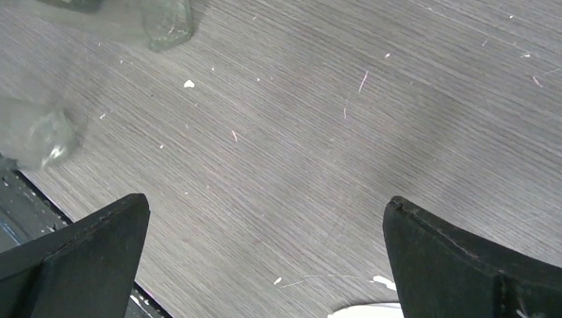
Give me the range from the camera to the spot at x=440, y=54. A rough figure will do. 28 cm
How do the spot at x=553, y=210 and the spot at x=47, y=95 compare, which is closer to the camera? The spot at x=553, y=210
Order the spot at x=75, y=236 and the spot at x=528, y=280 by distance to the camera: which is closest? The spot at x=528, y=280
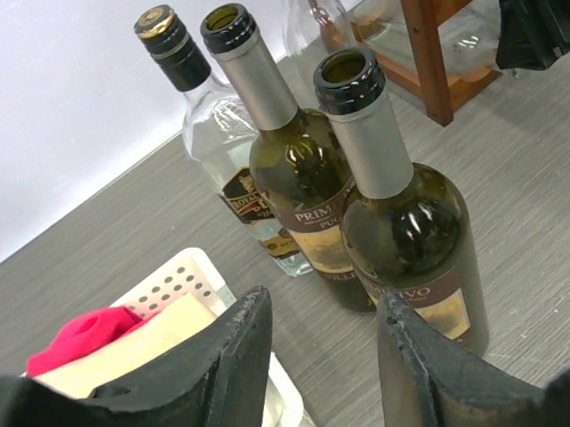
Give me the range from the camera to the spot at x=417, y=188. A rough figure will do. 24 cm
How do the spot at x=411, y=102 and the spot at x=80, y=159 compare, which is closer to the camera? The spot at x=411, y=102
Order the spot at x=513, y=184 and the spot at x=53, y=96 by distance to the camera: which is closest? The spot at x=513, y=184
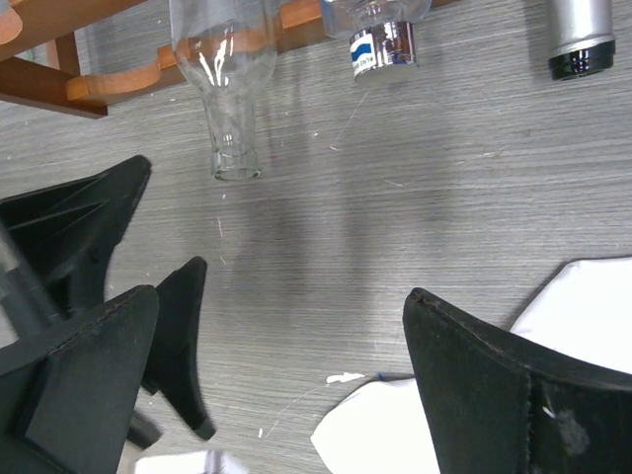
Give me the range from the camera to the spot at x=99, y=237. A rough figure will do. 18 cm
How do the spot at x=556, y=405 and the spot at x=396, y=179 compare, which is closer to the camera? The spot at x=556, y=405
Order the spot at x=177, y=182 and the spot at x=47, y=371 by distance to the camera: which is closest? The spot at x=47, y=371
